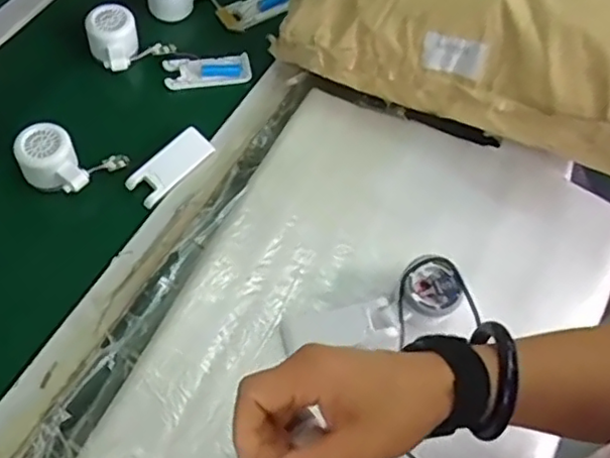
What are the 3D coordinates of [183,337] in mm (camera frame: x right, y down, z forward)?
(-118, 104, 606)

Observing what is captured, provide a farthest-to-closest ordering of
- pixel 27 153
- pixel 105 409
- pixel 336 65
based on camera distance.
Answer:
pixel 336 65 > pixel 27 153 > pixel 105 409

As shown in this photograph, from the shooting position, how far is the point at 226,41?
78.9 cm

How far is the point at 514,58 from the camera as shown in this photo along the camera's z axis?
0.610 metres

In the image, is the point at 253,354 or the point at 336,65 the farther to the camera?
the point at 336,65

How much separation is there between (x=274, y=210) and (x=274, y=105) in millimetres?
142

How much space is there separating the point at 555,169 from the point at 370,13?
0.900ft

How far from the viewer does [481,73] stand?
0.643 meters

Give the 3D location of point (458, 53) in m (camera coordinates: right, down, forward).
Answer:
(0.152, -0.176, 0.648)

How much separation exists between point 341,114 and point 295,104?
5.9 centimetres

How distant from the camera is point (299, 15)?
0.688m

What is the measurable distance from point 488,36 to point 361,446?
426 millimetres

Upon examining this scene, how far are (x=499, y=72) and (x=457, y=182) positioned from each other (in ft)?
0.479

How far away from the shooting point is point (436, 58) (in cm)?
65.8

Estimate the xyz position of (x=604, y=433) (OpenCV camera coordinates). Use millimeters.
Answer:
(182, 125, 415)

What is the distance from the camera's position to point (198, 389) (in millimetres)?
584

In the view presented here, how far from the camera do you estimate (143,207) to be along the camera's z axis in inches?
26.36

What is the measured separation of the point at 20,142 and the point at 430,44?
0.433 metres

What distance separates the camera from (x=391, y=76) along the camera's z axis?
68.5 cm

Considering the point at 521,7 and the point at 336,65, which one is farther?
the point at 336,65

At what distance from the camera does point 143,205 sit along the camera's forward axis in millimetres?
672

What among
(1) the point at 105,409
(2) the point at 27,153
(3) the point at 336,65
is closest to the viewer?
(1) the point at 105,409
